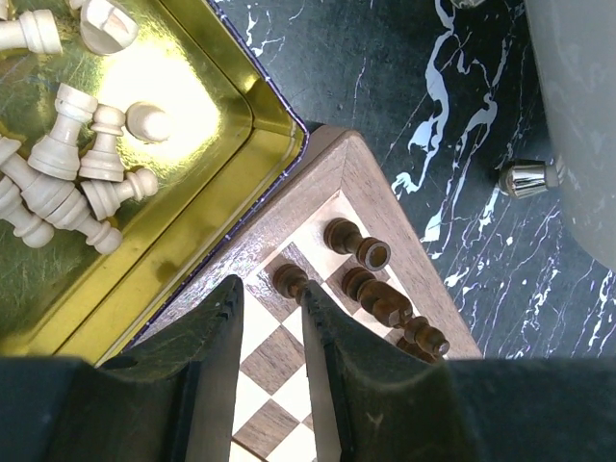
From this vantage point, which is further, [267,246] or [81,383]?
[267,246]

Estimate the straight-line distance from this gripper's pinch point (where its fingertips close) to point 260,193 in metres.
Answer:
0.033

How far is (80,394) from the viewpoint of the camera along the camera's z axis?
0.106ft

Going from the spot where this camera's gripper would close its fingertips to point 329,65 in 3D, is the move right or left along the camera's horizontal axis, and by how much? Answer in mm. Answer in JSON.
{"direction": "right", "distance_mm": 24}

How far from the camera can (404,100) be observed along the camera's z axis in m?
0.229

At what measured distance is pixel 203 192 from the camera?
0.170 m

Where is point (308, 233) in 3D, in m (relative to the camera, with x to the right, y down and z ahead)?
(0.000, 0.001, 0.194)

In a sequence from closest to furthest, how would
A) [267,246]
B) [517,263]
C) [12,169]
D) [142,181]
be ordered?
[12,169], [142,181], [267,246], [517,263]

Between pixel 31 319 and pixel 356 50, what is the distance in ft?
0.625

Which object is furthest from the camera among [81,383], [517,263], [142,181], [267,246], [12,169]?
[517,263]

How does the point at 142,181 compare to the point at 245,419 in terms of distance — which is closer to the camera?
the point at 142,181

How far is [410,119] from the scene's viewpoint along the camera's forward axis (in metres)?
0.234

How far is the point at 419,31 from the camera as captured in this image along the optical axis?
0.719 ft

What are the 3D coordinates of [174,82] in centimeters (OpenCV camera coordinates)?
(-5.3, -6.0, 16.3)

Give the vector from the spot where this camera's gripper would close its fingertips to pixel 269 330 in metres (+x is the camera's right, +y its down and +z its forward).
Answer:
(-0.006, 0.029, 0.052)

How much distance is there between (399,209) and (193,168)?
105 mm

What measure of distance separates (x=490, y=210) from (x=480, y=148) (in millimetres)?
47

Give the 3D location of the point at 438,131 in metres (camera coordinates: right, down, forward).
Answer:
(0.075, -0.058, 0.247)

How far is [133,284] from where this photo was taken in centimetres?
15.6

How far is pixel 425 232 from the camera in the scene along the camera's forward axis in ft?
0.879

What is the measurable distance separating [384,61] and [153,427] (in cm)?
20.6

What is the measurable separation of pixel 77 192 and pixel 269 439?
0.535 ft

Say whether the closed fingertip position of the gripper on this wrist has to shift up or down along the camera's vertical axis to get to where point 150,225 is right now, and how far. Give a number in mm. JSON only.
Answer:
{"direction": "up", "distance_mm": 21}

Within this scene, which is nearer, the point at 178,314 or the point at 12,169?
the point at 12,169

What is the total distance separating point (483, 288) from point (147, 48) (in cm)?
27.3

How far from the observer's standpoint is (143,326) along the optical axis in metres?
0.142

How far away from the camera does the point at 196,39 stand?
16.0 centimetres
